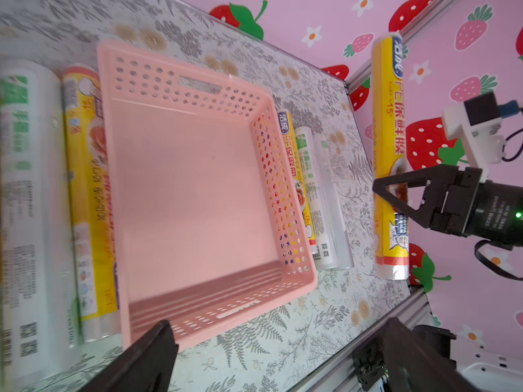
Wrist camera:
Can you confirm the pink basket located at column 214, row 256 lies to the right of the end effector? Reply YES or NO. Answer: NO
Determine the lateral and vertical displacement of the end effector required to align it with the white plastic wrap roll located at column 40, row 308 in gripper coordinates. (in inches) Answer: 8.6 to the left and 3.2 down
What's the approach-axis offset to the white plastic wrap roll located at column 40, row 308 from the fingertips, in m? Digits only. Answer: 0.073
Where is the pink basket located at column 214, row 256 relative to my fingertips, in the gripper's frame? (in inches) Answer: 4.2 to the left, 5.5 down and 8.3 forward
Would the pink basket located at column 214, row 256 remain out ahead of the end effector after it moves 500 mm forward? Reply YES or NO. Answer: NO
